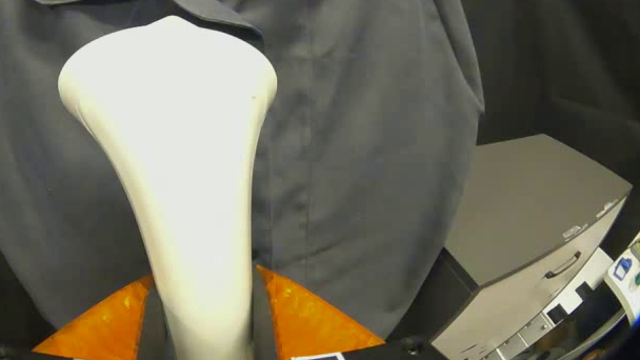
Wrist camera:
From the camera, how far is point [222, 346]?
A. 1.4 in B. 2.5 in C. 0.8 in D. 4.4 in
D
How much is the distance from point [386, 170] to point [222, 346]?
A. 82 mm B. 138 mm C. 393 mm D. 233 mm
D
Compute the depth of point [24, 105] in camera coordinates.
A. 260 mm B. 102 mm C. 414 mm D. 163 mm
D
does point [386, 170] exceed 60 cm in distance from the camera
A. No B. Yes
A
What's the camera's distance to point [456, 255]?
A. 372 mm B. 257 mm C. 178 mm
A
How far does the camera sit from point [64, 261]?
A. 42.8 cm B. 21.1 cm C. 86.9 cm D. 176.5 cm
B
